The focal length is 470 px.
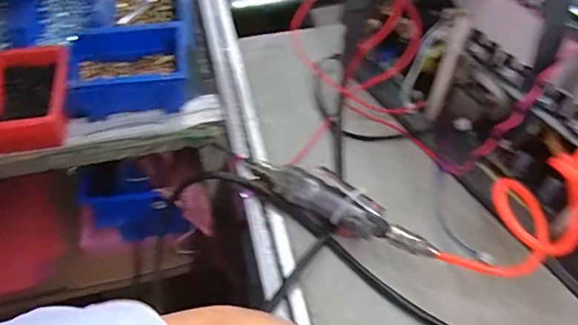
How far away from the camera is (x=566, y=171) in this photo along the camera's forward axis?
1.341ft

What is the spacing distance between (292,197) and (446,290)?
0.20m

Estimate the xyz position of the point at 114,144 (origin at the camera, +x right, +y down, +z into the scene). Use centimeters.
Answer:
(-22.6, -2.3, 60.9)

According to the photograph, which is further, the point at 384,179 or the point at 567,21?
the point at 384,179

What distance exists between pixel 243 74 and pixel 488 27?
1.146 ft

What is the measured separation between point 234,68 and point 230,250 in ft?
1.32

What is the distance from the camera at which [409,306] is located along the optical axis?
51.5 cm

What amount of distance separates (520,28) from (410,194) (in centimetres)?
22.6

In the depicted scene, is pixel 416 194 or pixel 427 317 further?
pixel 416 194

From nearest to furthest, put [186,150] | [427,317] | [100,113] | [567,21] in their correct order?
[567,21] → [427,317] → [100,113] → [186,150]

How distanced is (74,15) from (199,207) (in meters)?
0.34

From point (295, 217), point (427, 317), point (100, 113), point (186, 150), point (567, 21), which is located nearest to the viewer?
point (567, 21)

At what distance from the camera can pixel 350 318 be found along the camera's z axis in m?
0.51

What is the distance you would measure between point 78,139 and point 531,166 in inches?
22.00

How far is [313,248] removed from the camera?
20.86 inches

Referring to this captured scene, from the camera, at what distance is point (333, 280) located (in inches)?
20.54

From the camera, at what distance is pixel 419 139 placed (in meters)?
0.64

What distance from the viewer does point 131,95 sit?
63.1 cm

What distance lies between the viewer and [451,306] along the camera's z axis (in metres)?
0.51

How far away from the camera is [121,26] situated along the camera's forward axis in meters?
0.64

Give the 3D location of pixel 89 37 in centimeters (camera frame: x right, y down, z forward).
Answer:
(-27.3, -17.1, 64.4)

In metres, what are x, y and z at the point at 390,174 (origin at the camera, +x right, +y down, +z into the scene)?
(0.131, 0.015, 0.604)

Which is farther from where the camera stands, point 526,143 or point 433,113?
point 433,113
